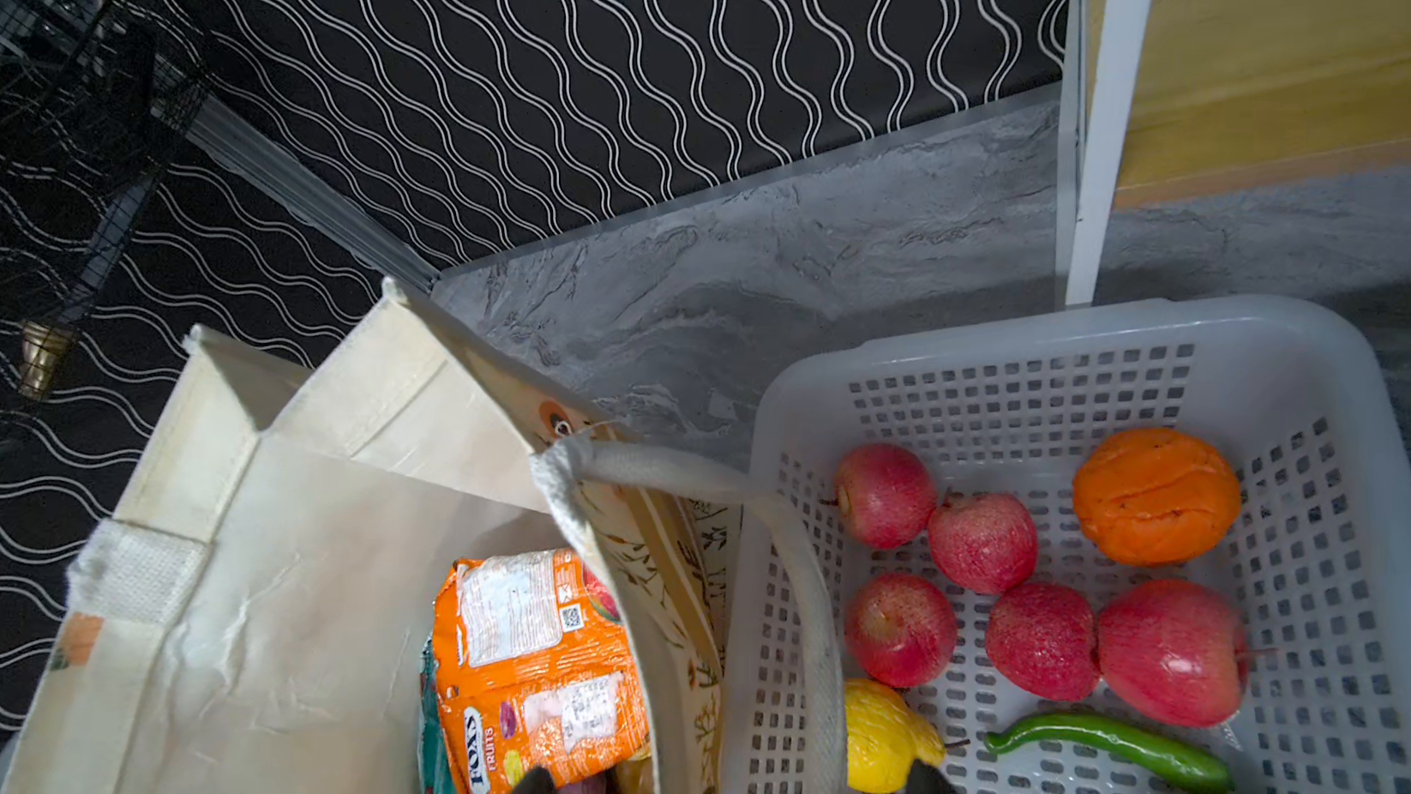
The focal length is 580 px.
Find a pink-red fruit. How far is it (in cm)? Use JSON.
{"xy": [898, 619], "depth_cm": 31.1}
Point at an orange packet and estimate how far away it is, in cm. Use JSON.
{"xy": [538, 687], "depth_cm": 30.4}
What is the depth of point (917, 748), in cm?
30.5
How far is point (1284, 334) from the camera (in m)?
0.241
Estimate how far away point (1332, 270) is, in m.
0.327
